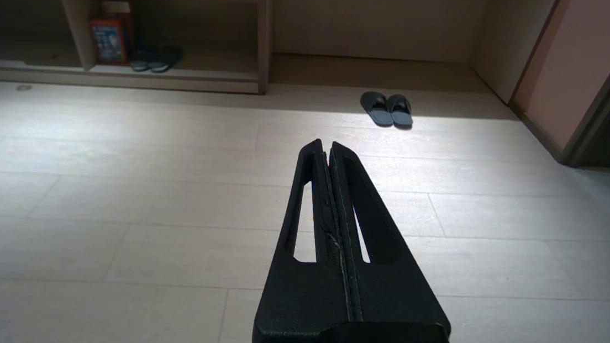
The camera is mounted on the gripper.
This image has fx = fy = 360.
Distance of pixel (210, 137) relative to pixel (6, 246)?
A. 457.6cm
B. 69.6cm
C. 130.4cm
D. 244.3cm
B
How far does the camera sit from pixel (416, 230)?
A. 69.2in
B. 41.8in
B
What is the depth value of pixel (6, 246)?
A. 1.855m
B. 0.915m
B
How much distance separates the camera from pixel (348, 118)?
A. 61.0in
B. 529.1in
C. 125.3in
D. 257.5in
A
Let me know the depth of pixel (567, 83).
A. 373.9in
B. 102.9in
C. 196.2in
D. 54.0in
D
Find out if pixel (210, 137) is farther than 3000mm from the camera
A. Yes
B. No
B
